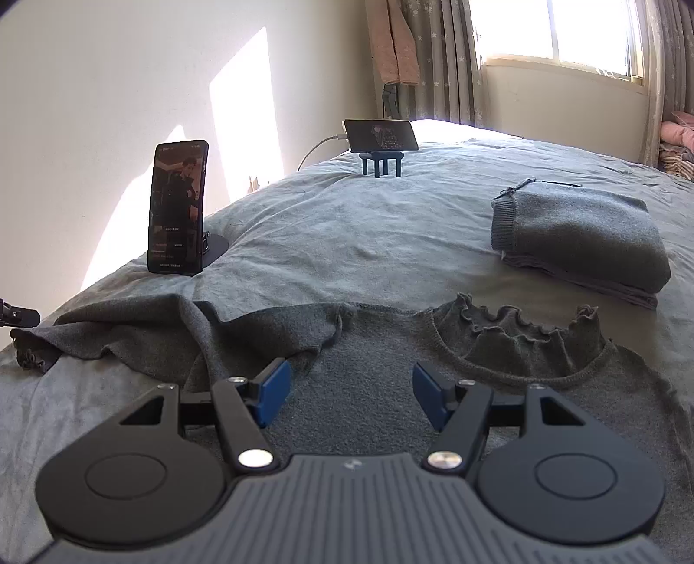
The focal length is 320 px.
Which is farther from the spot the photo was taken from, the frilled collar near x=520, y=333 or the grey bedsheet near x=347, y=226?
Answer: The grey bedsheet
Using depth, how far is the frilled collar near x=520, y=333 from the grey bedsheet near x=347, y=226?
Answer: 0.252m
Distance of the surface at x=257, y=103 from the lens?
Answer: 1.251m
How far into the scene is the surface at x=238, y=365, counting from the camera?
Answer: 0.200m
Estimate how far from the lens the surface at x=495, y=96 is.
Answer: 1.803m
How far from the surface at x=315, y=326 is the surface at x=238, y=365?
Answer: 0.059m
